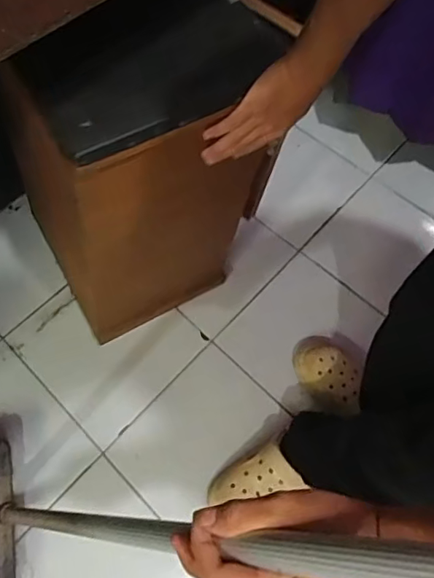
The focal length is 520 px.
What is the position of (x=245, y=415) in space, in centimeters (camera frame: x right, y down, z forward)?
(4.3, 23.1, 103.8)

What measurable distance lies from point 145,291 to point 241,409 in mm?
305

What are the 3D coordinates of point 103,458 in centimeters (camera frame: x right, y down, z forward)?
(-20.9, 29.8, 95.1)

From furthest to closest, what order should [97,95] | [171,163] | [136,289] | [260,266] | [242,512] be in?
1. [260,266]
2. [136,289]
3. [171,163]
4. [97,95]
5. [242,512]

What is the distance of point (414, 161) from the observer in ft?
4.325

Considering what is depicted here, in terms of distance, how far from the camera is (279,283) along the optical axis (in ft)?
3.766

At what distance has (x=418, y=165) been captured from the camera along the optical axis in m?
1.320

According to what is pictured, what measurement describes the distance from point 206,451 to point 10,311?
0.469m

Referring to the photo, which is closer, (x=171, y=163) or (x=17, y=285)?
(x=171, y=163)

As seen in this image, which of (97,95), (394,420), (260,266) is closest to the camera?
(97,95)

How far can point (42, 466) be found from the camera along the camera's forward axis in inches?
36.28

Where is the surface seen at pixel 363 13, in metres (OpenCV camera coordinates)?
(0.117, -0.225, 0.419)

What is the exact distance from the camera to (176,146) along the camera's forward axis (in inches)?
24.69

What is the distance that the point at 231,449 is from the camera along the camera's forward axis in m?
1.009

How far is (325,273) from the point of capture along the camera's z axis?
1.172 meters

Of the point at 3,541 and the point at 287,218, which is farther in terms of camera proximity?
the point at 287,218

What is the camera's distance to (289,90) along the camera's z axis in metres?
0.568

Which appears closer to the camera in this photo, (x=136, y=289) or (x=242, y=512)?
(x=242, y=512)

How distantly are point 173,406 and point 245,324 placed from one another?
0.728ft

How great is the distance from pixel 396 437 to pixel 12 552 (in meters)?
0.587

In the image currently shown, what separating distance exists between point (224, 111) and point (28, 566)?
30.77 inches

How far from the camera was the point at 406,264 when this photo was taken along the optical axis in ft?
3.956

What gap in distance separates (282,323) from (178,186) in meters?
0.500
